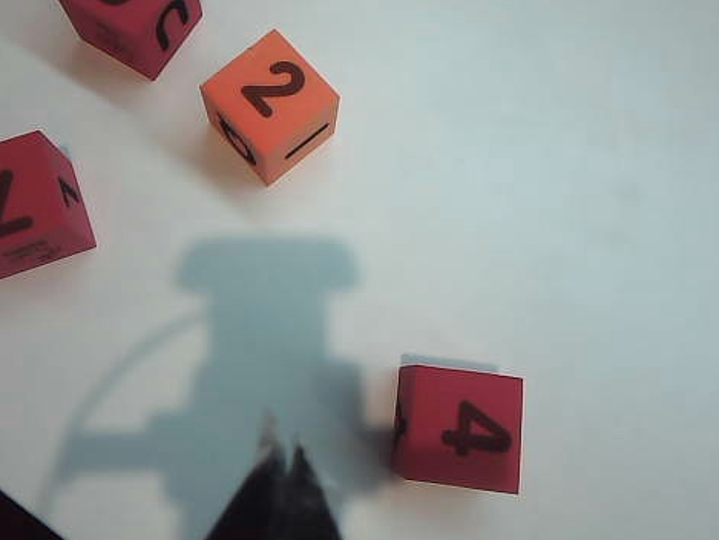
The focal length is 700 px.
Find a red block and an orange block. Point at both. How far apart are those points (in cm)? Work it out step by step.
Red block: pixel (13, 209), depth ≈ 32.3 cm
Orange block: pixel (269, 102), depth ≈ 35.0 cm
Gap in the image plane ≈ 12.7 cm
Depth gap = 35.0 - 32.3 = 2.7 cm
Straight-line distance = √(gap in the image plane² + depth gap²) = √(12.7² + 2.7²) = 13.0 cm
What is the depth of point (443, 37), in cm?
42.5
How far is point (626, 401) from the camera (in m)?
0.37
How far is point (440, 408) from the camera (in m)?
0.32
